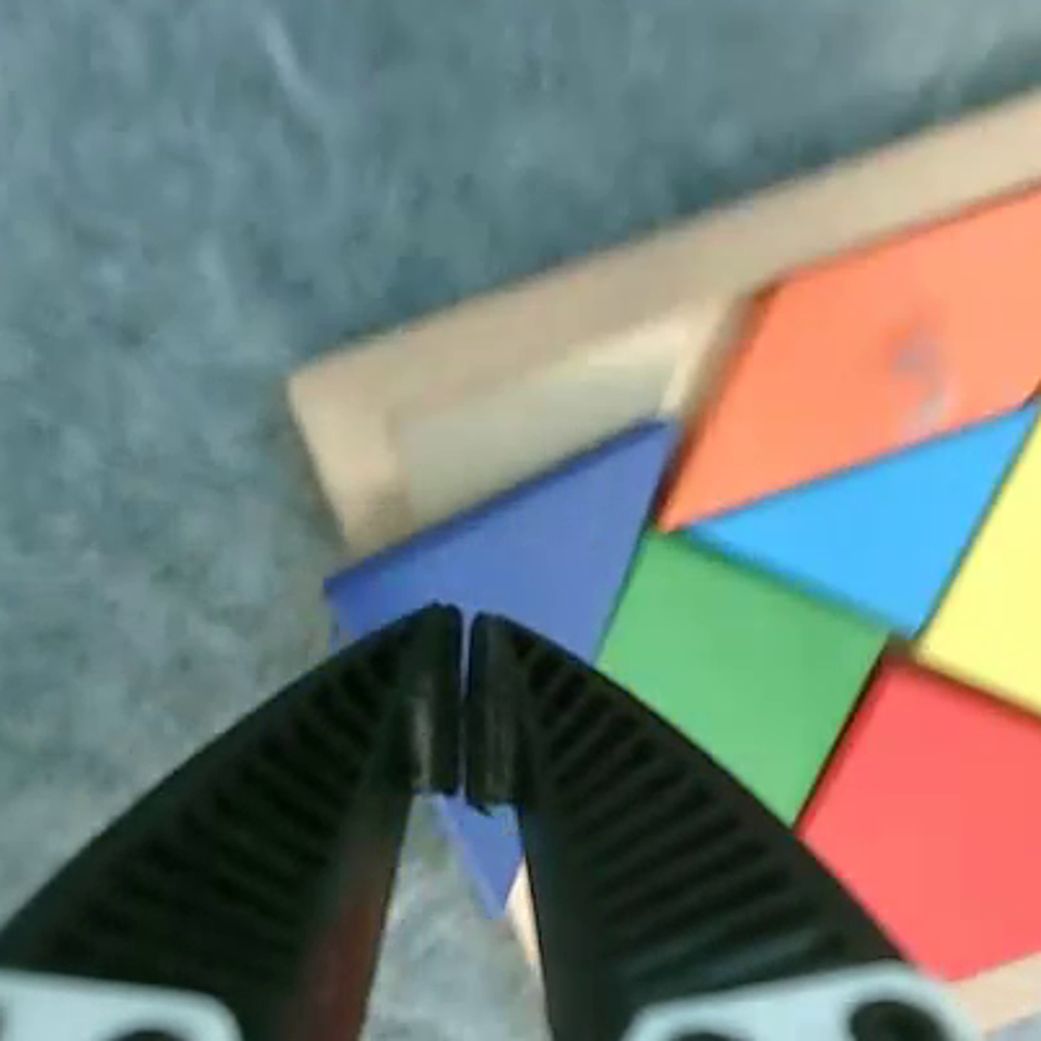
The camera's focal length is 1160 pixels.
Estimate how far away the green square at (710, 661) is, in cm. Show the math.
Actual size ≈ 3.3 cm
Opposite edges: (615, 613), (839, 726)
Apparent size = √((839 - 615)² + (726 - 613)²) = 251 px
Distance = focal length · actual size / apparent size = 1160 · 3.3 / 251 = 15.3 cm
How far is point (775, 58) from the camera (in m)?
0.147
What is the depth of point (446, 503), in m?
0.151
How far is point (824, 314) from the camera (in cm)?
14.3
